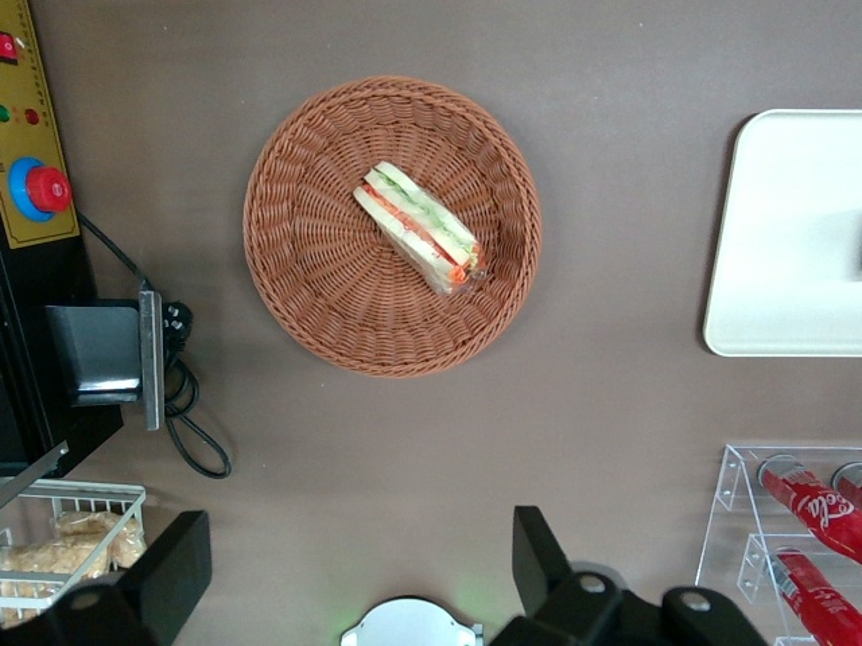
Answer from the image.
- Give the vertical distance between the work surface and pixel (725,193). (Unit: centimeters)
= 0.0
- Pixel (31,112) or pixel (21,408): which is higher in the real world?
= pixel (21,408)
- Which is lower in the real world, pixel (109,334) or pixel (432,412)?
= pixel (432,412)
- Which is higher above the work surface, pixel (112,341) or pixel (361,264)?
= pixel (112,341)
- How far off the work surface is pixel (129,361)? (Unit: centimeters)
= 6.0
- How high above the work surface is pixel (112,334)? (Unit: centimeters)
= 6.4
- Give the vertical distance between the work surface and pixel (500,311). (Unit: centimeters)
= 5.3
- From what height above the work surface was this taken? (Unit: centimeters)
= 56.9
